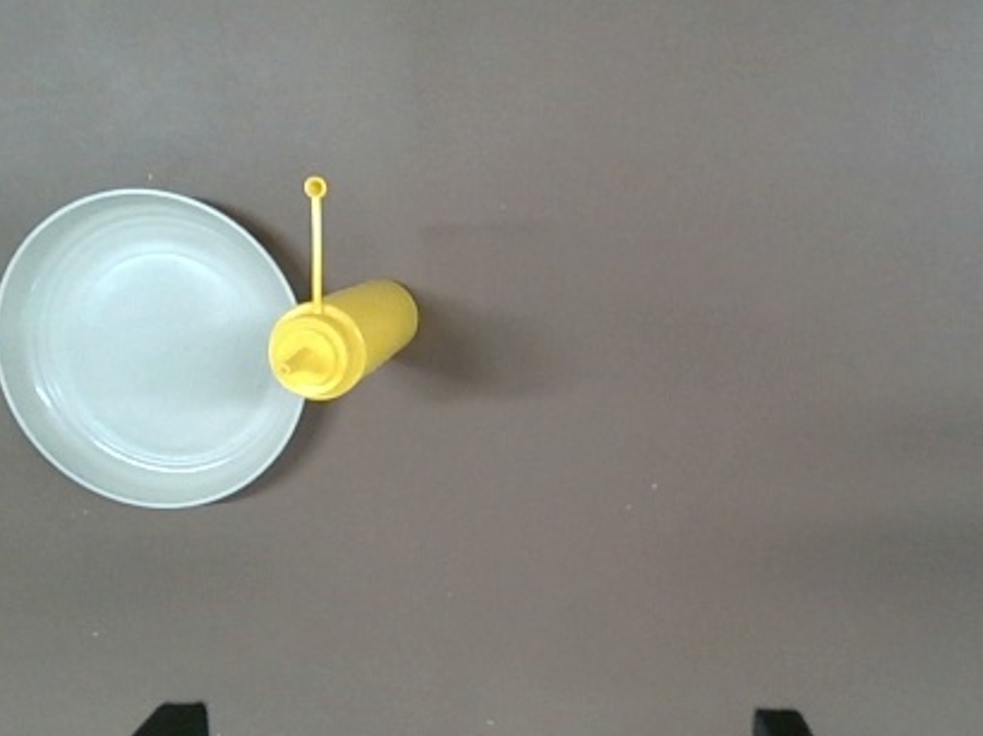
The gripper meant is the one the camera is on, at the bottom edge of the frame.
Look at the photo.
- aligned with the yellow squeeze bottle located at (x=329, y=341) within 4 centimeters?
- Nope.
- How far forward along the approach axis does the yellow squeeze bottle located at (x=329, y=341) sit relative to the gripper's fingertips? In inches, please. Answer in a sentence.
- The remaining forward travel before the fingers are even with the yellow squeeze bottle located at (x=329, y=341) is 10.8 inches.
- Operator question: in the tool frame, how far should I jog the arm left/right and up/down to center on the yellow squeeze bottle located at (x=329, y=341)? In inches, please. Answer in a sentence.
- To center the yellow squeeze bottle located at (x=329, y=341) on the tool axis, the gripper moves 3.5 inches left and 2.0 inches up.
